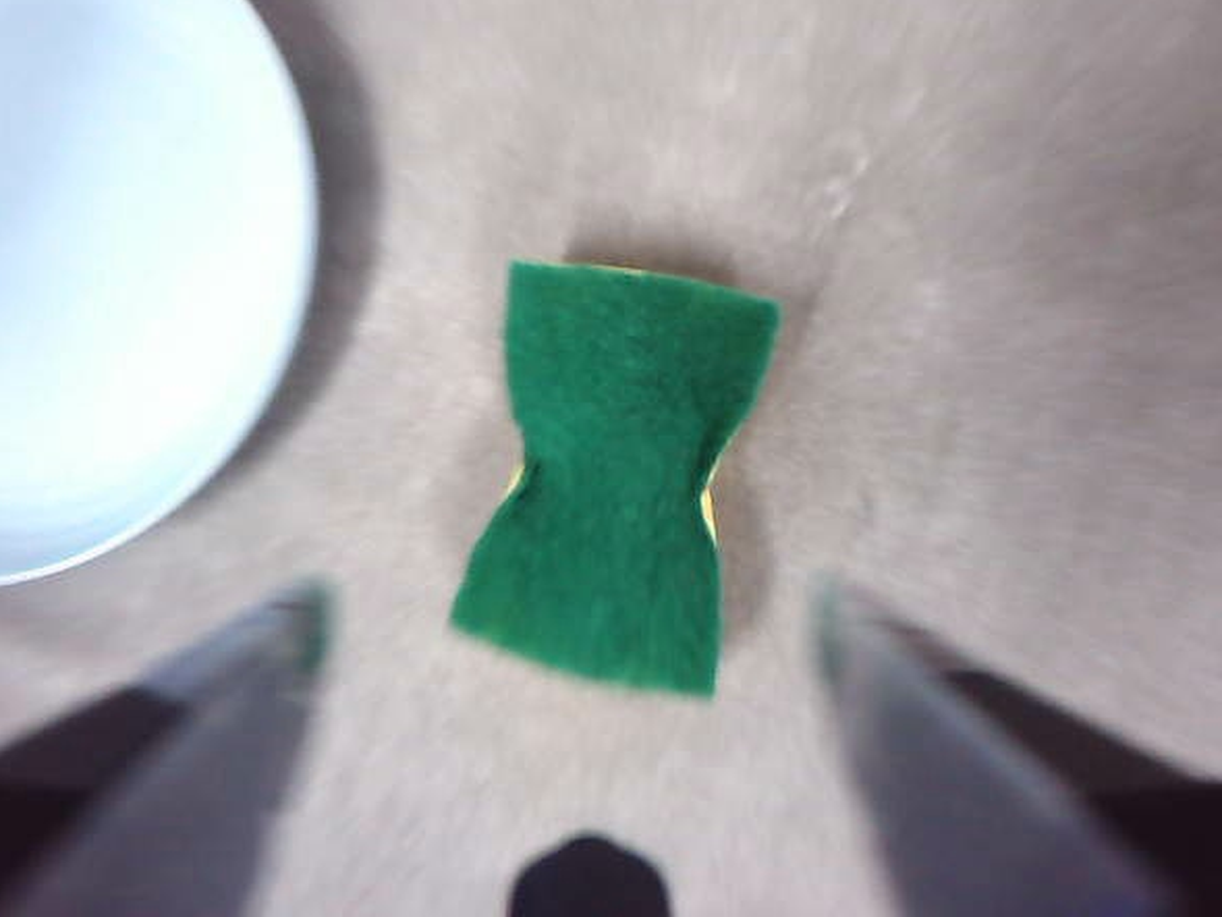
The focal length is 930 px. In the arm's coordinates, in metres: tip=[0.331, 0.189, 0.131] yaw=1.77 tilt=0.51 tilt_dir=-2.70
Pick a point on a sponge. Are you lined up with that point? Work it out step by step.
Sponge: at (613, 474)
Going straight down, the gripper lands at: (621, 571)
Gap right in the picture ≈ -0.002 m
Gap up in the picture ≈ 0.023 m
Picture right, in the arm's axes = (cos(yaw), sin(yaw)) = (cos(1.77), sin(1.77)) = (-0.198, 0.980)
Picture up, in the arm's axes = (-sin(yaw), cos(yaw)) = (-0.980, -0.198)
Move = gap right × picture right + gap up × picture up = -0.002 × (-0.198, 0.980) + 0.023 × (-0.980, -0.198) = (-0.022, -0.007) m
Target = tip + move = (0.331, 0.189) + (-0.022, -0.007) = (0.309, 0.182) m
Distance to move = √((-0.022)² + (-0.007)²) = 0.023 m
Lined up (within 0.02 m)? 0.023 ≥ 0.02, so no
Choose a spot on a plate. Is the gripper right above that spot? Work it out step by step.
Plate: at (71, 235)
Going straight down, the gripper lands at: (621, 571)
Gap right in the picture ≈ -0.167 m
Gap up in the picture ≈ 0.096 m
Picture right, in the arm's axes = (cos(yaw), sin(yaw)) = (cos(1.77), sin(1.77)) = (-0.198, 0.980)
Picture up, in the arm's axes = (-sin(yaw), cos(yaw)) = (-0.980, -0.198)
Move = gap right × picture right + gap up × picture up = -0.167 × (-0.198, 0.980) + 0.096 × (-0.980, -0.198) = (-0.061, -0.183) m
Target = tip + move = (0.331, 0.189) + (-0.061, -0.183) = (0.270, 0.006) m
Distance to move = √((-0.061)² + (-0.183)²) = 0.193 m
Lined up (within 0.02 m)? 0.193 ≥ 0.02, so no
